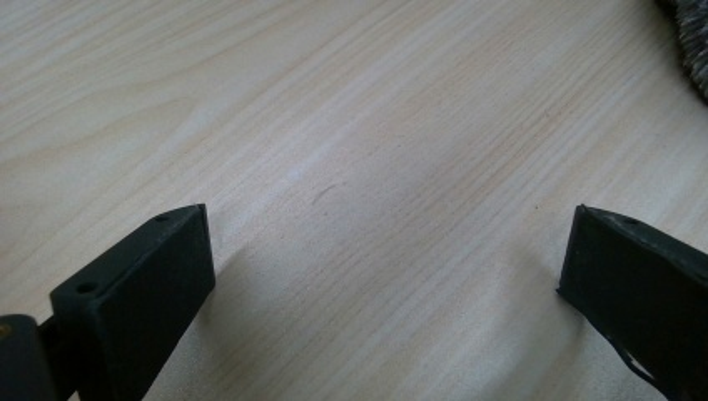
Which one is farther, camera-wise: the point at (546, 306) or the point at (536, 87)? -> the point at (536, 87)
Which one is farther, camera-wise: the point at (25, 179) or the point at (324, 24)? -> the point at (324, 24)
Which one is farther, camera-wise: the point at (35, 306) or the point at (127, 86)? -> the point at (127, 86)
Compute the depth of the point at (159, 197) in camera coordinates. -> approximately 11.1 cm
